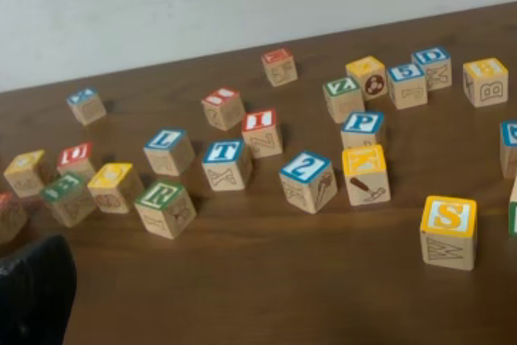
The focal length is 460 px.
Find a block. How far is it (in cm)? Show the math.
Location: (450, 213)
Edge pixels: (445, 266), (452, 197)
Apparent span = sqrt((452 - 445)^2 + (266 - 197)^2) = 69 px
Physical span: about 4.2 cm
Distance from the camera = focal length * physical span / apparent span = 460 * 4.2 / 69 = 28.0 cm
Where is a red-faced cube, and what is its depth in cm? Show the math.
Location: (262, 134)
Edge pixels: (256, 112), (265, 155)
Apparent span = sqrt((265 - 256)^2 + (155 - 112)^2) = 44 px
Physical span: about 4.0 cm
Distance from the camera = focal length * physical span / apparent span = 460 * 4.0 / 44 = 41.8 cm
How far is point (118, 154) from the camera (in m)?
0.47
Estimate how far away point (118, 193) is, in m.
0.38
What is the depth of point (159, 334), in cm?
28.3
